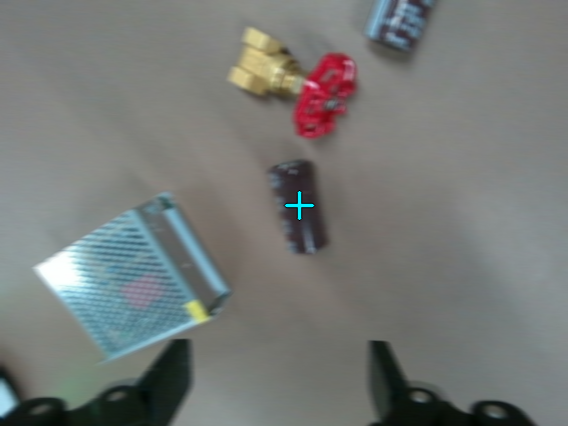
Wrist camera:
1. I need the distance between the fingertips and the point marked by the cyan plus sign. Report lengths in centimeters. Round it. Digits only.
12
